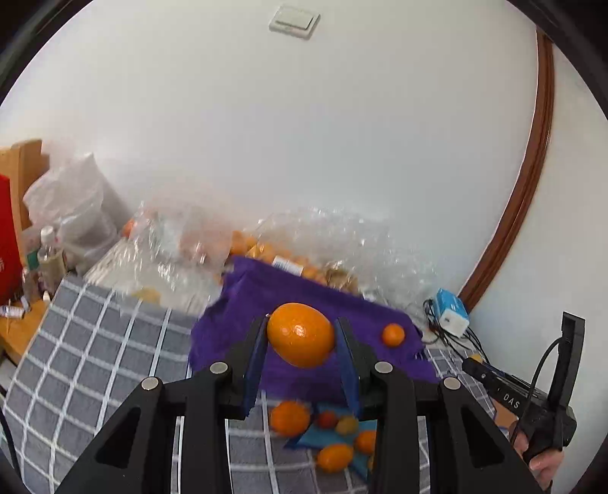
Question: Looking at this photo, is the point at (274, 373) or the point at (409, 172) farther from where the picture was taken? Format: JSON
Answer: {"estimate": "point at (409, 172)"}

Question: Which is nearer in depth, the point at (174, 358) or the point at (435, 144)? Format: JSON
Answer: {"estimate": "point at (174, 358)"}

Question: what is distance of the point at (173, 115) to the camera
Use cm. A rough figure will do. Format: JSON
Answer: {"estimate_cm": 36}

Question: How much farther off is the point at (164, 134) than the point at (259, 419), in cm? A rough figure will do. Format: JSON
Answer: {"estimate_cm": 18}

